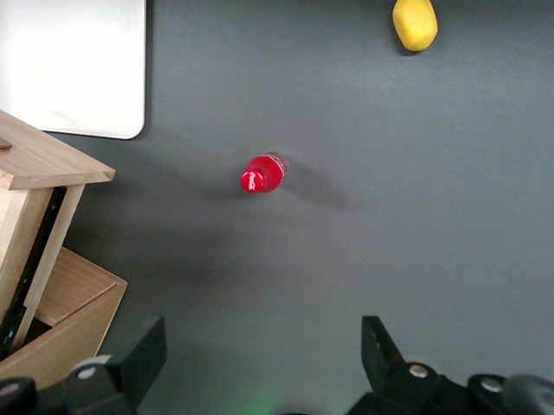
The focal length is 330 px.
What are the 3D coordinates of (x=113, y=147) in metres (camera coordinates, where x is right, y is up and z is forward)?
(-0.296, 0.107, 0.587)

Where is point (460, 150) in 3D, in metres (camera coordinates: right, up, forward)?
(0.288, 0.092, 0.534)

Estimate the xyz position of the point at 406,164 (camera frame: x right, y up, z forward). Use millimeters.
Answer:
(206, 71, 546)

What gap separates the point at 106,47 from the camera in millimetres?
552

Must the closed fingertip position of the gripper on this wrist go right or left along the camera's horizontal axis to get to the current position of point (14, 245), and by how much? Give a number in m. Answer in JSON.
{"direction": "left", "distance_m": 0.263}

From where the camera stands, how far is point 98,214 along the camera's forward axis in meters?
0.617

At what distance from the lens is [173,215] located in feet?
1.979

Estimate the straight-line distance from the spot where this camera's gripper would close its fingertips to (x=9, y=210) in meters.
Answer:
0.310

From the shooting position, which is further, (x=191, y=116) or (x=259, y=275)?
(x=259, y=275)

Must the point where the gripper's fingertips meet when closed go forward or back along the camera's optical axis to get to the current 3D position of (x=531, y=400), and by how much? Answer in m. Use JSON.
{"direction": "back", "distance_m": 0.074}

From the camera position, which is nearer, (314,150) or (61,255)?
(314,150)

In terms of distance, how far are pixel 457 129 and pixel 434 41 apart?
0.455 ft

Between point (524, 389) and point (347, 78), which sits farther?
point (347, 78)

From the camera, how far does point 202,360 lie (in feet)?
2.161

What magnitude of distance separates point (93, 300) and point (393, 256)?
513 millimetres

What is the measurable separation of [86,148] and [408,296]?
0.632 metres

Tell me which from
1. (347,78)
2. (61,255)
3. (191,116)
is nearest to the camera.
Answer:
(347,78)

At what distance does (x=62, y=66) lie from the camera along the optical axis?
1.854 ft

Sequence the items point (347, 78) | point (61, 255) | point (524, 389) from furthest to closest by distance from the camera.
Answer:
point (61, 255)
point (347, 78)
point (524, 389)

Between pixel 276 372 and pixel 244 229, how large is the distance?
0.963 feet

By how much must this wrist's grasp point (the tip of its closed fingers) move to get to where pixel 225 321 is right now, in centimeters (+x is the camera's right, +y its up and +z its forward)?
(-9.7, -16.4, 48.2)

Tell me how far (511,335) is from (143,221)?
694 mm

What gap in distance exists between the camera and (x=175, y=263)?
622 mm

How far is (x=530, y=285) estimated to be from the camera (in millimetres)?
567

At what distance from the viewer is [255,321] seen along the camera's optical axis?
2.068ft

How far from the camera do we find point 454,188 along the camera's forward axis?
54.7 centimetres

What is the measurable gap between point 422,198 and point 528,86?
227mm
